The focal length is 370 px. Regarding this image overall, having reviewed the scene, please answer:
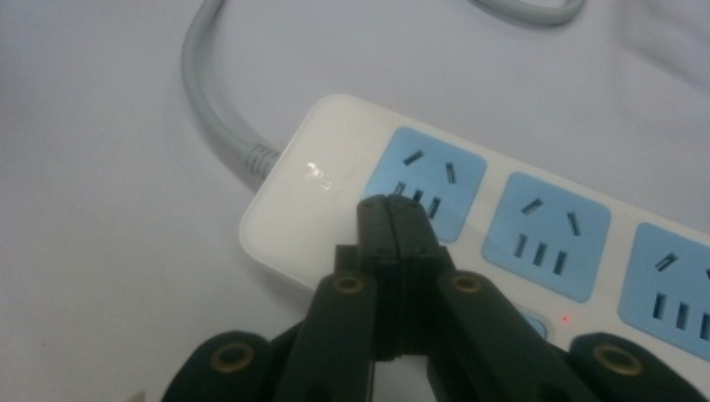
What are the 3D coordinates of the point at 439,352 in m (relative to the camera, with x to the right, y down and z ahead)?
(0.017, 0.030, 0.071)

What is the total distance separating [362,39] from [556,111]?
0.10 meters

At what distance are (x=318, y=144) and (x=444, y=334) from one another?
8.3cm

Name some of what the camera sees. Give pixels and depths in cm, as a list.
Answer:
- small red light [566, 317]: 10.7 cm
- white power strip [310, 201]: 12.3 cm

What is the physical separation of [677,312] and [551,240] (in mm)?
39

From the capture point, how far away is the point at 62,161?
16.6 cm

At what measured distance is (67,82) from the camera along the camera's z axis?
7.16 inches

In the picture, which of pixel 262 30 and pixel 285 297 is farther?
pixel 262 30

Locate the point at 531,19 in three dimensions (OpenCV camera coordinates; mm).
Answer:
(91, -94, 186)

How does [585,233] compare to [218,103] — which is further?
[218,103]

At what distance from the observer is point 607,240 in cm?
11.4

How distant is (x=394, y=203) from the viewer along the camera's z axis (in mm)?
101

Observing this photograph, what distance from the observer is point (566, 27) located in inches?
7.33

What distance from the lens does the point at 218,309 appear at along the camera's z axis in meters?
0.14

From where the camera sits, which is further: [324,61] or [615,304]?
[324,61]

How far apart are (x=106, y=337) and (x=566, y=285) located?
16.3cm

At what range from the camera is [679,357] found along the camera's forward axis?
10.2 centimetres

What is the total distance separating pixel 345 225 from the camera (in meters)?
0.12
